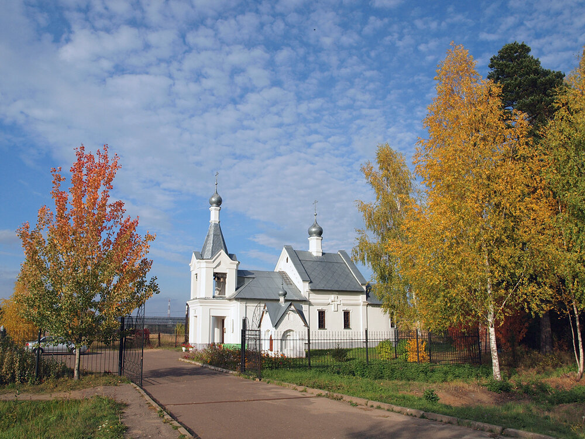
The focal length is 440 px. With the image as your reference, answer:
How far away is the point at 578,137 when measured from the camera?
14055mm

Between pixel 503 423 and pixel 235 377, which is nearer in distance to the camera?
pixel 503 423

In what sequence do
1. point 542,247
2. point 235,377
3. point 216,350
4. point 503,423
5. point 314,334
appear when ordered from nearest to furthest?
point 503,423, point 542,247, point 235,377, point 216,350, point 314,334

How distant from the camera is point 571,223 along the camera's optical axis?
46.1ft

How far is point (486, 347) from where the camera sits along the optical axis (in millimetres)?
20453

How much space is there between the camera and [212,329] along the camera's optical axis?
30609 millimetres

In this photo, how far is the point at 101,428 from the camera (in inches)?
300

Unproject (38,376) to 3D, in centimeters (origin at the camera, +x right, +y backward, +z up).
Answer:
(-796, -1365, -492)

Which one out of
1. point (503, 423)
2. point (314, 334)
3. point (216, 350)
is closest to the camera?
point (503, 423)

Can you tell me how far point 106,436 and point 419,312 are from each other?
1261 cm

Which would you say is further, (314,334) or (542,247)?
(314,334)

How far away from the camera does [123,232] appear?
581 inches

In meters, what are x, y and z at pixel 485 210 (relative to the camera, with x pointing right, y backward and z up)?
(6.59, -14.87, 0.31)

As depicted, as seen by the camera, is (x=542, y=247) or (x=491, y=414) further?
(x=542, y=247)

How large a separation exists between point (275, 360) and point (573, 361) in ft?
38.9

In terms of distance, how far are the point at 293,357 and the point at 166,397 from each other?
540 inches

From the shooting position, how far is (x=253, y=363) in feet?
57.1

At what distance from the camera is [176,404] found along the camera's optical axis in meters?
11.1

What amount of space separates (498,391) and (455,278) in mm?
3748

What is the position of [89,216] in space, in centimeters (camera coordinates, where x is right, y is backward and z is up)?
(-653, -1405, 8)

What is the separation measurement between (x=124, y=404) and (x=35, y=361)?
5.32 m

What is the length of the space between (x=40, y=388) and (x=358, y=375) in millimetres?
10441

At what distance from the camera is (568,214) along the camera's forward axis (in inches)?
559
